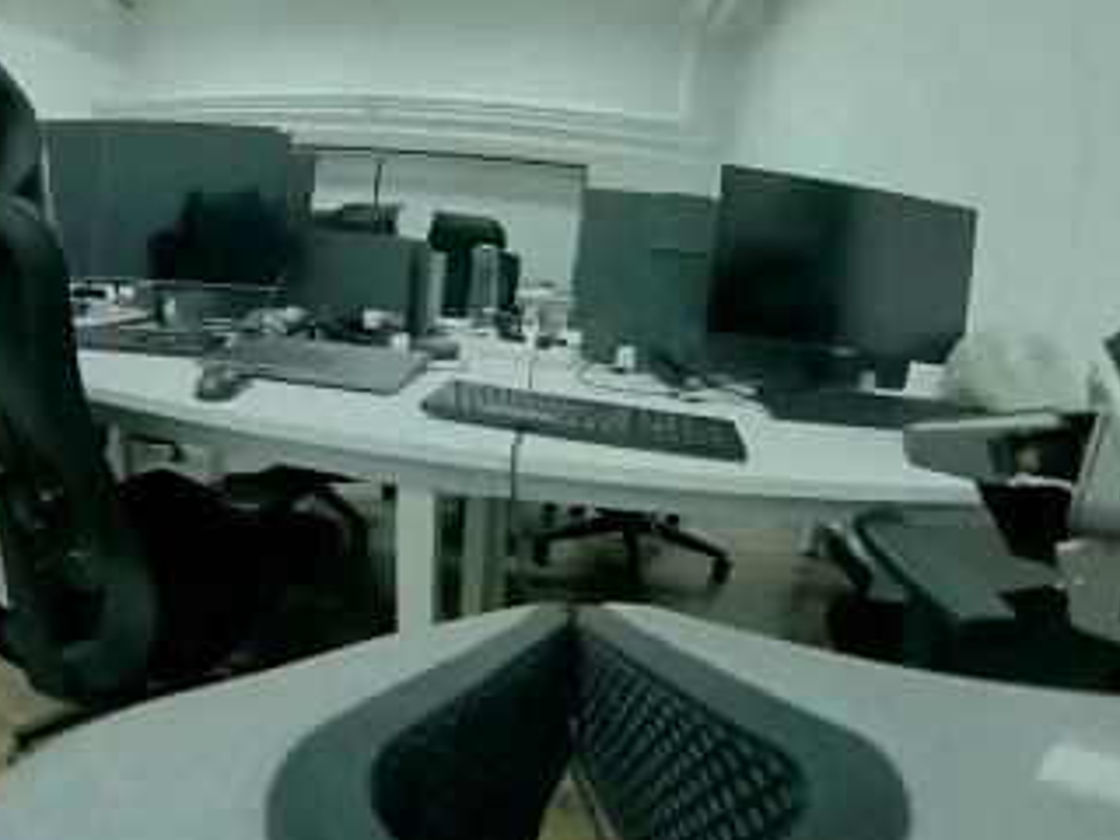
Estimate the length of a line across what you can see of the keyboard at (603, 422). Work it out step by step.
True span: about 43.4 cm
Edge pixels: (429, 397), (744, 444)
Span in pixels = sqrt((744 - 429)^2 + (444 - 397)^2) = 318 px
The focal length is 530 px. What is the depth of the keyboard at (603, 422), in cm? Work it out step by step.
Depth = focal length * true span / span in pixels = 530 * 43.4 / 318 = 72.3 cm
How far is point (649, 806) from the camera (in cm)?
7.9
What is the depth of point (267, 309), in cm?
111.7
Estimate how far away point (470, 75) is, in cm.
345.1
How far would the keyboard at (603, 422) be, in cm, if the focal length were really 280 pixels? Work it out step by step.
Depth = focal length * true span / span in pixels = 280 * 43.4 / 318 = 38.2 cm
